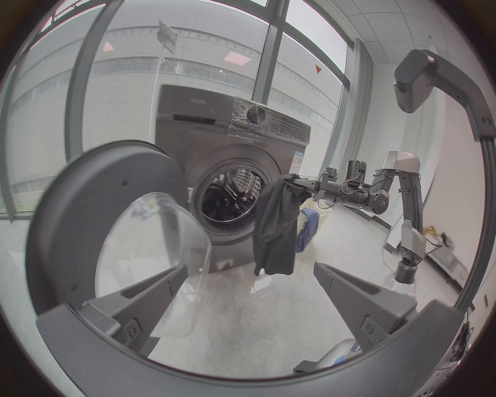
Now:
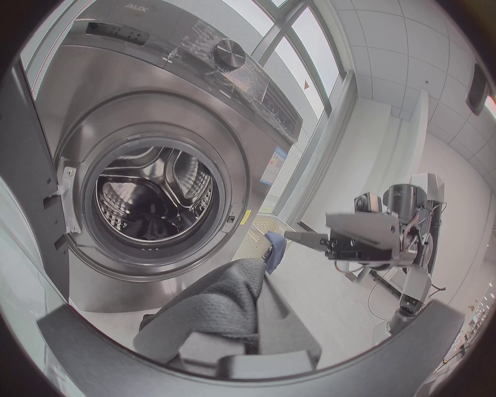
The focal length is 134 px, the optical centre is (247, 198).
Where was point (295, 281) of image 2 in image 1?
[333, 251]
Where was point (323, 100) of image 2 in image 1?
[339, 76]
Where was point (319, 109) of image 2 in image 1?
[338, 87]
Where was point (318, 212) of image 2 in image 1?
hidden
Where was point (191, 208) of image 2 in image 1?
[244, 198]
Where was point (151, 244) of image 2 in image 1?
[228, 222]
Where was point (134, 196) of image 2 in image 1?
[206, 197]
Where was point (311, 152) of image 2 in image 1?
[339, 130]
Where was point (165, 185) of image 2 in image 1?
[226, 185]
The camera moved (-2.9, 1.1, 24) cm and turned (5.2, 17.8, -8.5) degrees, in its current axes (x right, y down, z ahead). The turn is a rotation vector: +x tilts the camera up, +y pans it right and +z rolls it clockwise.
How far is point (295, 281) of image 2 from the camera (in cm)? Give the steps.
Match in image 1: (333, 251)
Lens distortion: too large to triangulate
Estimated depth ≈ 92.5 cm
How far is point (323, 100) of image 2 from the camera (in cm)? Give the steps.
Match in image 1: (339, 76)
Lens distortion: too large to triangulate
Estimated depth ≈ 150.3 cm
